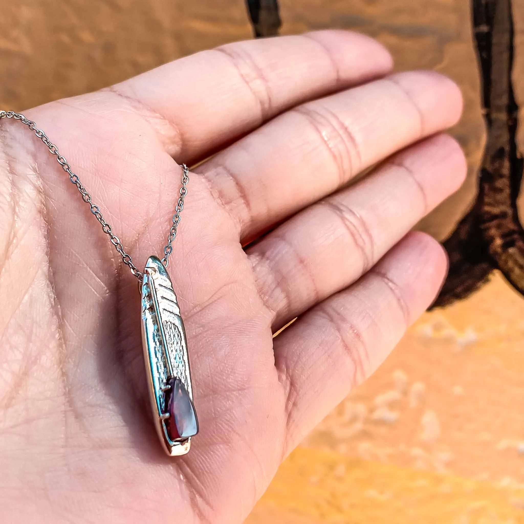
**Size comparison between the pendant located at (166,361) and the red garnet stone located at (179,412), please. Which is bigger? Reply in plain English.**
Comparing the real dimensions of the pendant located at (166,361) and the red garnet stone located at (179,412), the bigger is the pendant.

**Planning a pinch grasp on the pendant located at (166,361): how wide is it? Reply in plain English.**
A grasp on the pendant located at (166,361) requires a jaw opening of about 0.009 metres.

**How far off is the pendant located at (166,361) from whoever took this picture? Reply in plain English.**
The depth of the pendant located at (166,361) is 0.167 metres.

